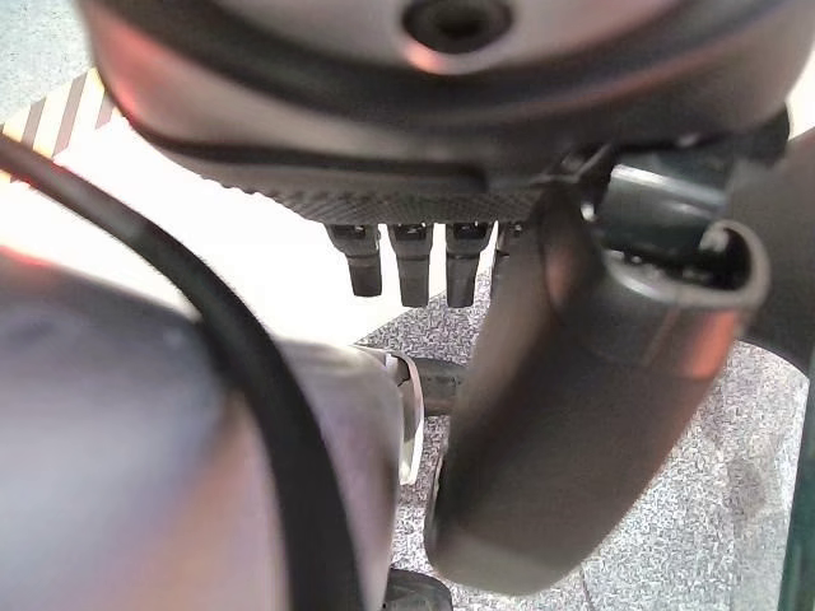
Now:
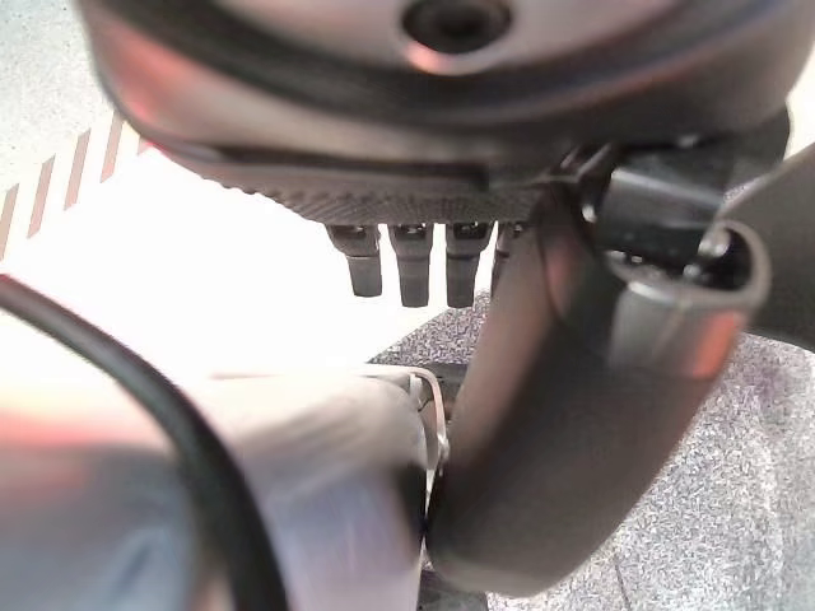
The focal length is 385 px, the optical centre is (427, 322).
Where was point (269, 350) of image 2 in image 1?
hidden
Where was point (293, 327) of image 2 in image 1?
[259, 316]
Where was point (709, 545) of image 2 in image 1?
[666, 539]
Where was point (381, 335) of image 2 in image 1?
[352, 327]
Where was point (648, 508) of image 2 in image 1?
hidden
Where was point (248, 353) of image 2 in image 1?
hidden
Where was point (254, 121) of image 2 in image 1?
on the gripper
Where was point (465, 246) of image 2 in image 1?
on the gripper
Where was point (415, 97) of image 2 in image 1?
on the gripper
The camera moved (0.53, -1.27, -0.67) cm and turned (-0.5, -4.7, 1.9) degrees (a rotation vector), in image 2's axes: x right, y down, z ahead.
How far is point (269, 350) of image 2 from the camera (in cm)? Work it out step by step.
In image 1: hidden, so can't triangulate
Depth by eye ≈ 52.2 cm
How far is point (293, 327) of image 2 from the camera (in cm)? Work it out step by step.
In image 1: (259, 316)
Lens distortion: small
Corrected for the turn = (259, 316) rotated by (0.5, 4.7, -1.9) degrees = (295, 318)
Disparity in y = 318 - 327 = -9 px, too small to triangulate
Depth by eye ≈ 52.4 cm
